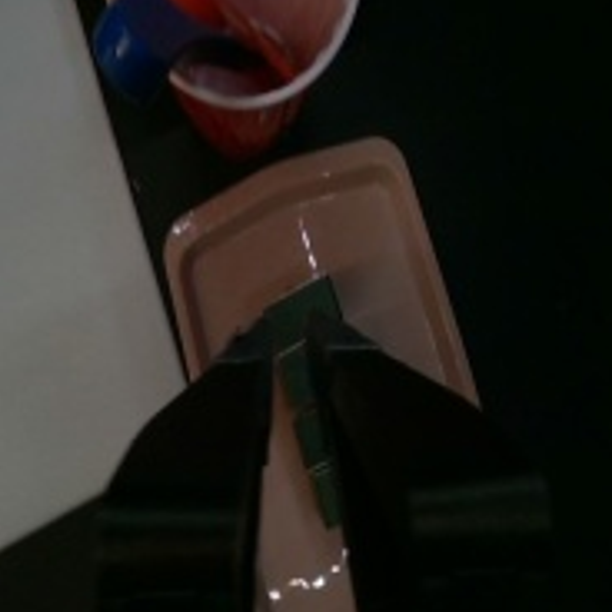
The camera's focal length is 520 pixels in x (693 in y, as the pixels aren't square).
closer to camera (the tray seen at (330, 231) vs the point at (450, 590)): The point at (450, 590).
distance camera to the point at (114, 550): 69 millimetres.
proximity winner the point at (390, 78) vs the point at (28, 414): The point at (28, 414).
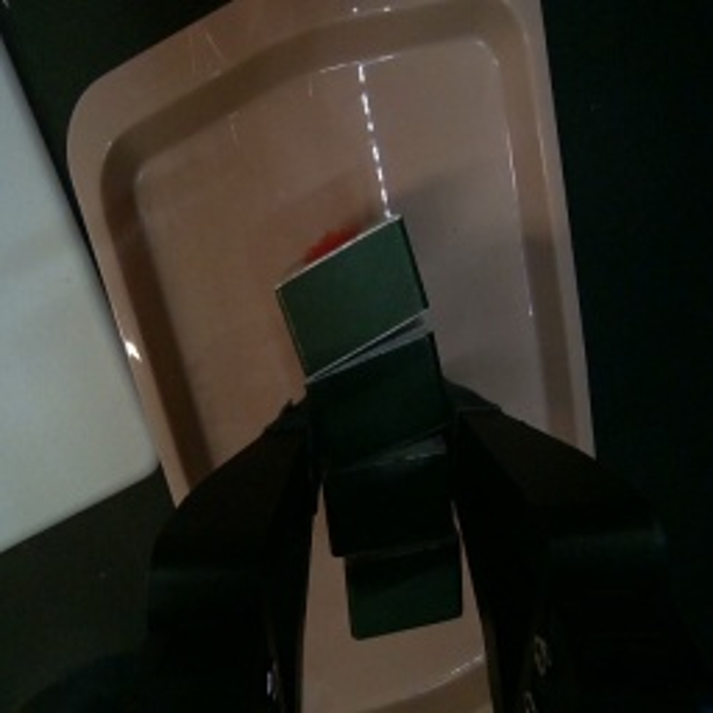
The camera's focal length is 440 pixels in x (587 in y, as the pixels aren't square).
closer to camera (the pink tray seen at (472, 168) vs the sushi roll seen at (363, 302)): The sushi roll.
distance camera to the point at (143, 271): 144 millimetres.
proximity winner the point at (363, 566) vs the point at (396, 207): The point at (363, 566).
